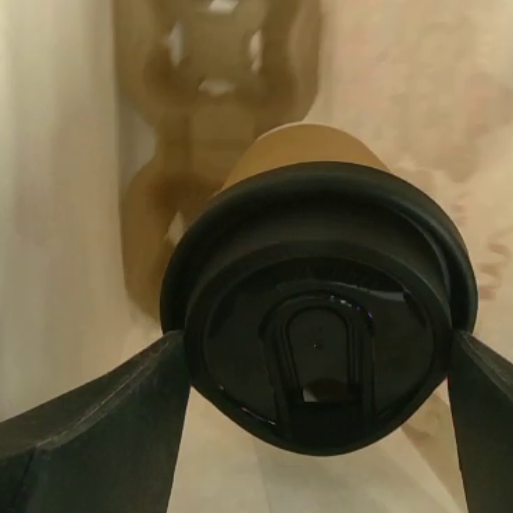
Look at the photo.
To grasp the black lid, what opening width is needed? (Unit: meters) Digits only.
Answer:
0.076
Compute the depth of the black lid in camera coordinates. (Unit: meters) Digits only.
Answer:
0.132
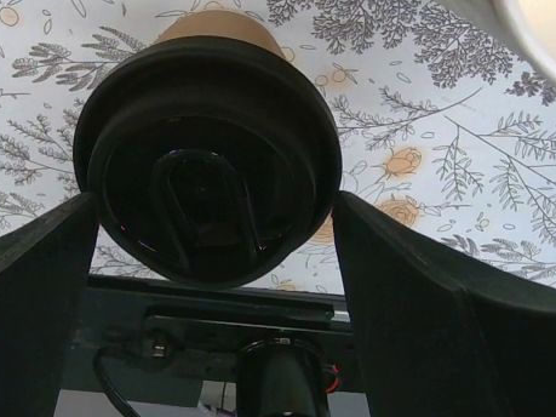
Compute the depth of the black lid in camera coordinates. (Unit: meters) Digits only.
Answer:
0.134
